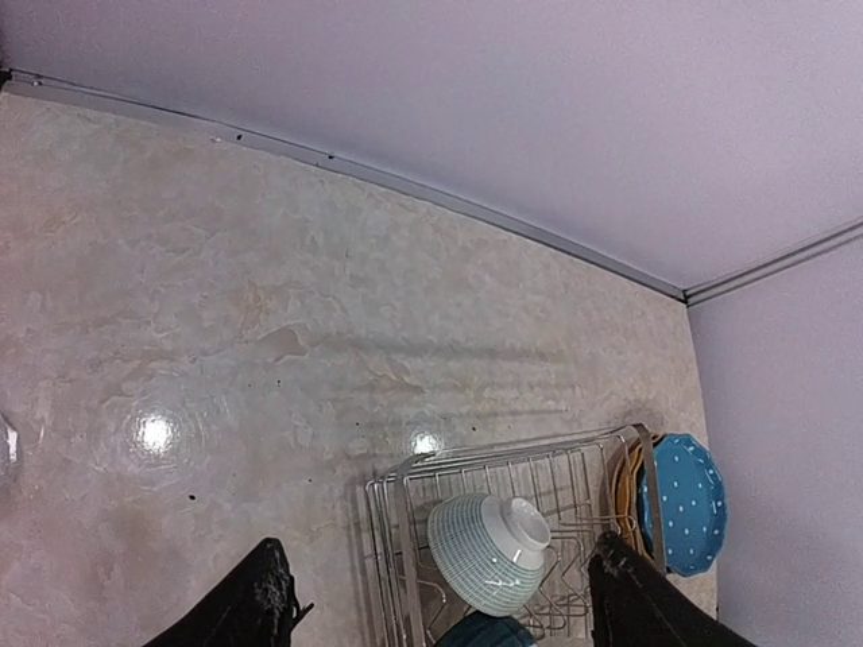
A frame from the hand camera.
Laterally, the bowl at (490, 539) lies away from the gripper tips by 41 mm to the right.
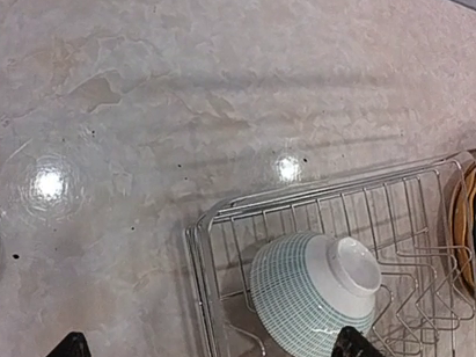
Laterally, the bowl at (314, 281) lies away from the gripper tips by 71 mm to the right.
